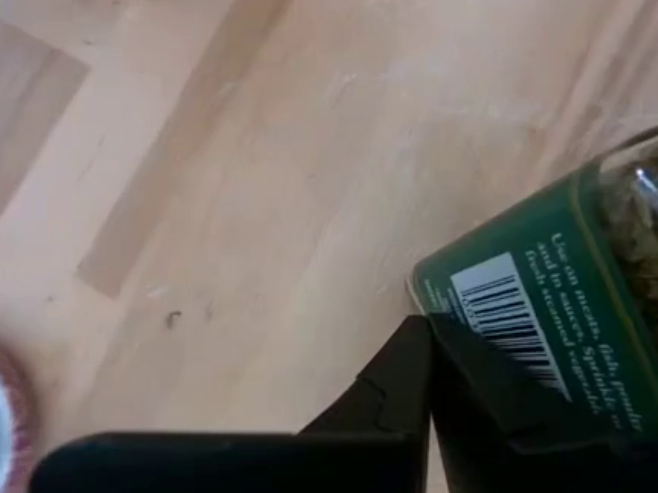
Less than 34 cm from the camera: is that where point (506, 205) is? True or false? True
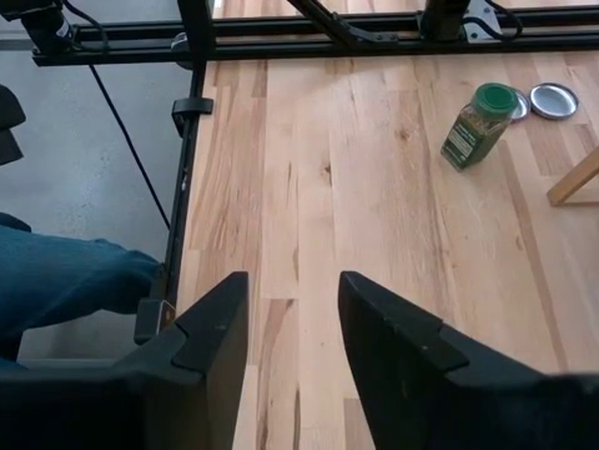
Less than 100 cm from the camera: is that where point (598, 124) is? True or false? True
